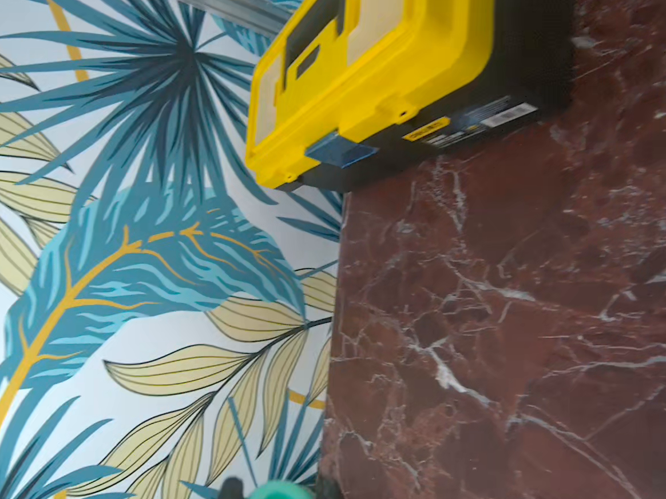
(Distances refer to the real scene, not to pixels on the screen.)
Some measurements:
> What distance separates the point at (311, 195) from the point at (199, 55)?
27.5 centimetres.
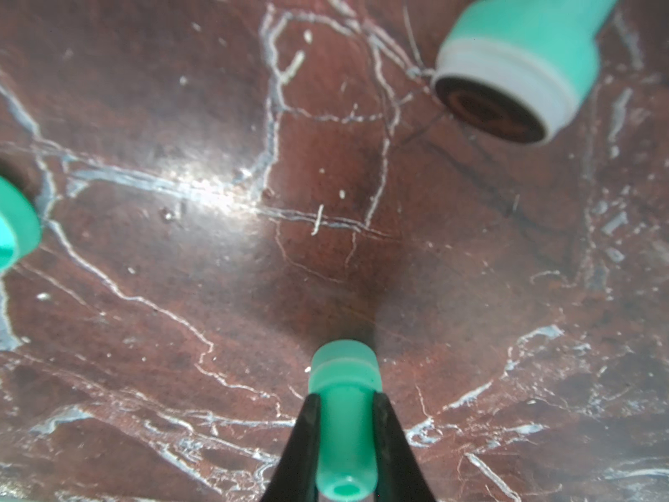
> What distance separates the green stamp at pixel (345, 369) from the point at (192, 90)?
8.5 centimetres.
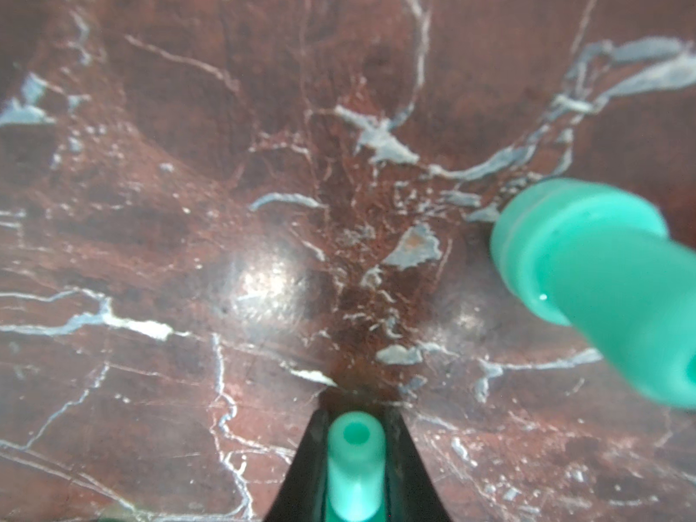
> What distance separates the stamp at pixel (356, 456) from the point at (142, 420)?
8.1 centimetres.
